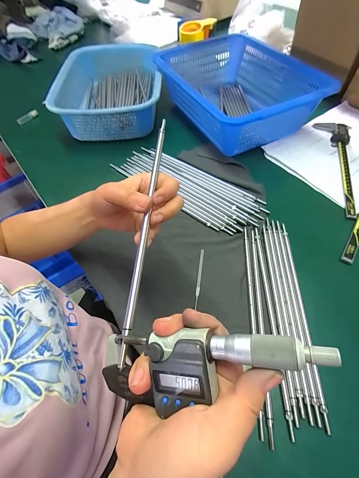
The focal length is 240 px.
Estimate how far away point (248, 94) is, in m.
0.500
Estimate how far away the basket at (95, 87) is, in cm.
59.4
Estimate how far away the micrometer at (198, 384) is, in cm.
15.3
